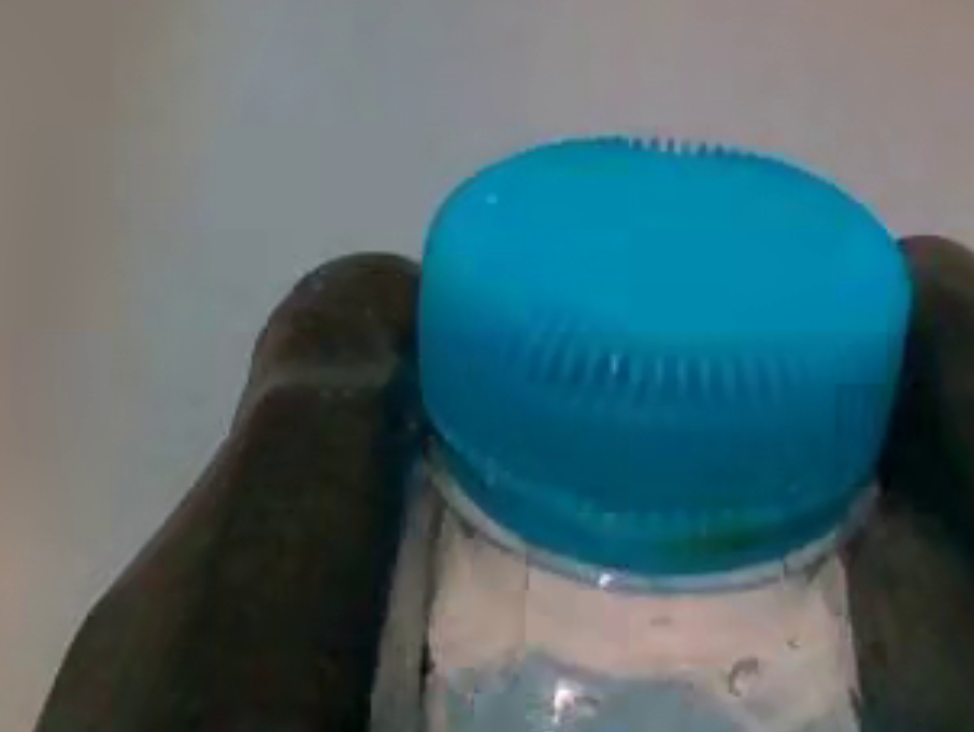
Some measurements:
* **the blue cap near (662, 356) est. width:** 2.8 centimetres.
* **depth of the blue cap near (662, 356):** 7.0 centimetres.
